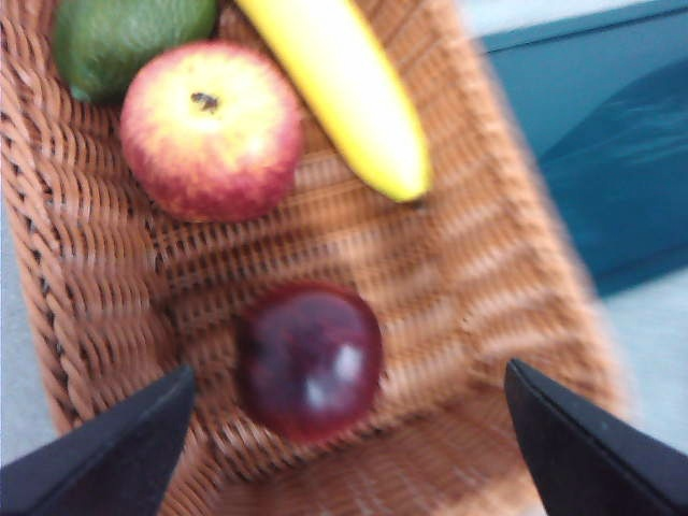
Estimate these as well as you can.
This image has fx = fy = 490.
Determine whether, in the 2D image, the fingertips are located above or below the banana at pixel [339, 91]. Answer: Below
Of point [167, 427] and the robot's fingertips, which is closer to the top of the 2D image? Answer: The robot's fingertips
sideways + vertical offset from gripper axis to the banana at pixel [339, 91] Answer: 0.7 centimeters left / 6.4 centimeters up
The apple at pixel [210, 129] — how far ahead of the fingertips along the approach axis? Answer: 7.4 centimeters
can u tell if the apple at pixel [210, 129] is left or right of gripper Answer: Left
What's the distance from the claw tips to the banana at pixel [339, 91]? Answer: 13.8 centimeters
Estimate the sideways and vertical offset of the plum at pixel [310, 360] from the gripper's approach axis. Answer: 1.6 centimeters left / 2.2 centimeters down
